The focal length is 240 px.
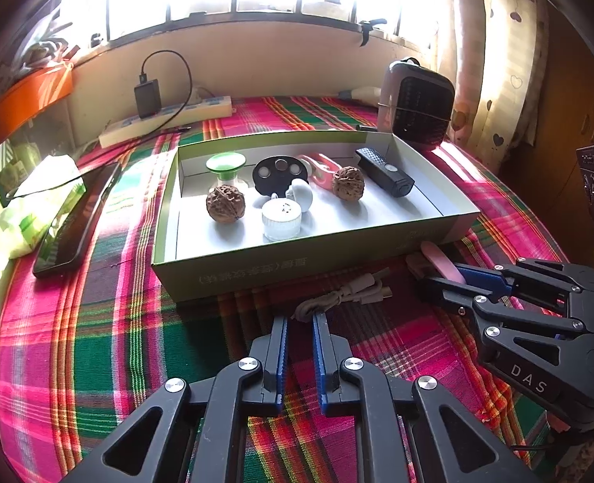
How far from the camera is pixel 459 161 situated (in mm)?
331

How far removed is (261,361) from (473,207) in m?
0.202

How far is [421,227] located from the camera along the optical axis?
0.474ft

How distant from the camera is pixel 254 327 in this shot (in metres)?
0.123

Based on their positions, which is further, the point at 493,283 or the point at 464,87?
the point at 464,87

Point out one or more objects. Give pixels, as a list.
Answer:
- bundled grey cable [340, 294]

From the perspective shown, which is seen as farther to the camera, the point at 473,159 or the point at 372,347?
the point at 473,159

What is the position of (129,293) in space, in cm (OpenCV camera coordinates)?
(-11.2, 3.3, 12.8)

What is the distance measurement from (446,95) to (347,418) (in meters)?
0.388

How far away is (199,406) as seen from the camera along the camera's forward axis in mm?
59

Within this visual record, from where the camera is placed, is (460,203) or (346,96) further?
(346,96)

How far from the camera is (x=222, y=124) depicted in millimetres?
333

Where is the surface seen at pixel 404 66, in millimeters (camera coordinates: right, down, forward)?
(141, -238, 233)

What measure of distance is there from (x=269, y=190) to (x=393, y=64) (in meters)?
0.259

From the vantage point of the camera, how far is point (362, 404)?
5.7 cm

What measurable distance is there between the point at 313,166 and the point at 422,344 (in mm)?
171

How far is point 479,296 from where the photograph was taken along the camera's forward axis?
98 mm

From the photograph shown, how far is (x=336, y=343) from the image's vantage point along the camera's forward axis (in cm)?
9.0
